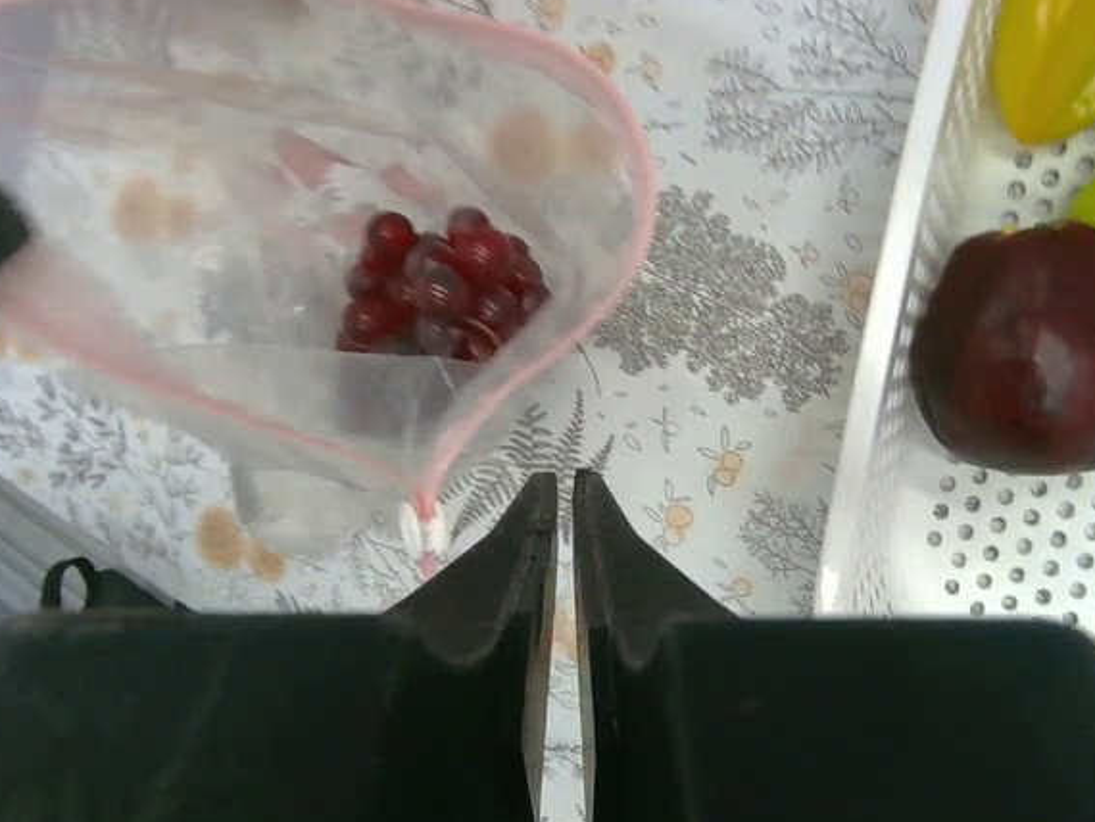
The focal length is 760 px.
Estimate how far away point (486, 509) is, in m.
0.395
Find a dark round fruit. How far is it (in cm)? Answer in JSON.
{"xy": [440, 292], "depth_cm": 27.5}
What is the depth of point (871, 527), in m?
0.273
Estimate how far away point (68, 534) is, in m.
0.527
